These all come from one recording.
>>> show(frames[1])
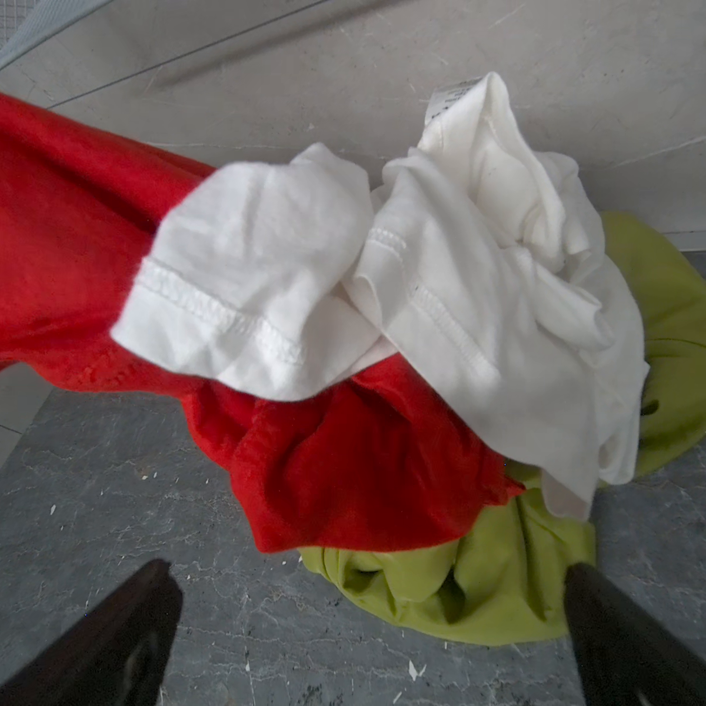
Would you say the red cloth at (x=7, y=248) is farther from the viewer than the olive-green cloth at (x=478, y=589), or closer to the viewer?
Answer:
Closer
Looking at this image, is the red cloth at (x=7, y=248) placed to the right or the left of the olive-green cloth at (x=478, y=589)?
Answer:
Left
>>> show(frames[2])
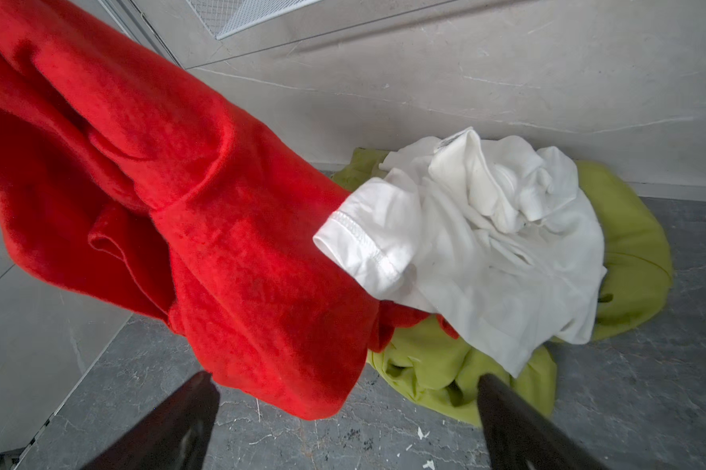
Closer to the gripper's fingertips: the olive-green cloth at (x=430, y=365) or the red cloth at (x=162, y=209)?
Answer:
The red cloth
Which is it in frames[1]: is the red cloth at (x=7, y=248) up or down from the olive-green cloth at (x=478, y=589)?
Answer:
Up
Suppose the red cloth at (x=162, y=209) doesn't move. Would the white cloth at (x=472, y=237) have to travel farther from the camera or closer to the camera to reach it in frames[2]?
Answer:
Closer
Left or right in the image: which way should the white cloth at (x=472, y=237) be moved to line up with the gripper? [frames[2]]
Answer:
Left
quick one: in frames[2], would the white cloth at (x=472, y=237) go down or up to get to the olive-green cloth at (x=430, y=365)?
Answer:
Down
